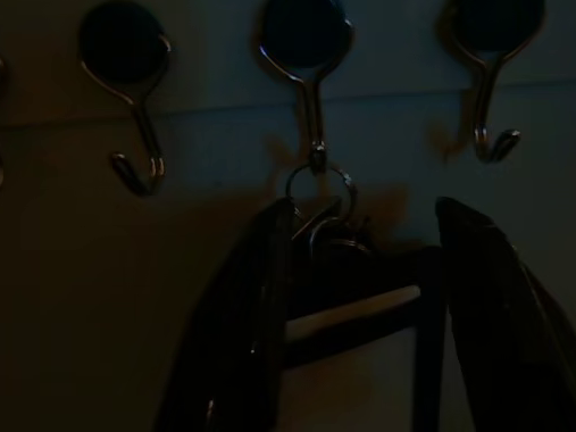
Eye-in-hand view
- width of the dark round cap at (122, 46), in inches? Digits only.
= 0.8
